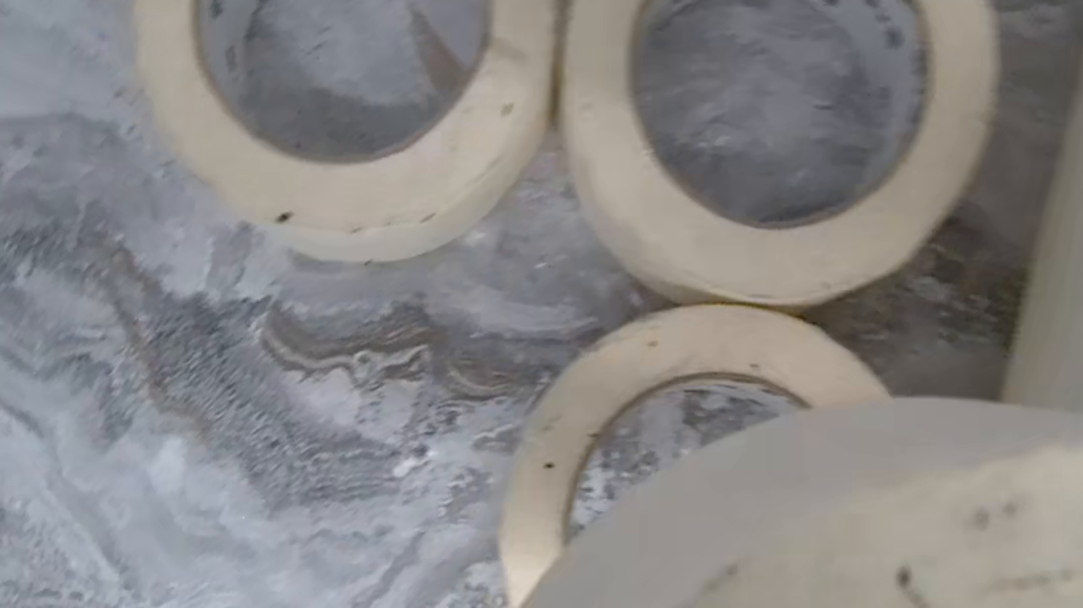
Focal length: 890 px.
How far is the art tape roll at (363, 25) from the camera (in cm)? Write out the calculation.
Physical span ~ 11.3 cm
Edge pixels: (133, 19), (553, 31)
Span in pixels = sqrt((553 - 133)**2 + (31 - 19)**2) = 420 px
Depth = focal length * physical span / span in pixels = 890 * 11.3 / 420 = 23.9 cm
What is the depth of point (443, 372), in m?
0.269
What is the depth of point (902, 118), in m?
0.249
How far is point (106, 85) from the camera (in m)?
0.276
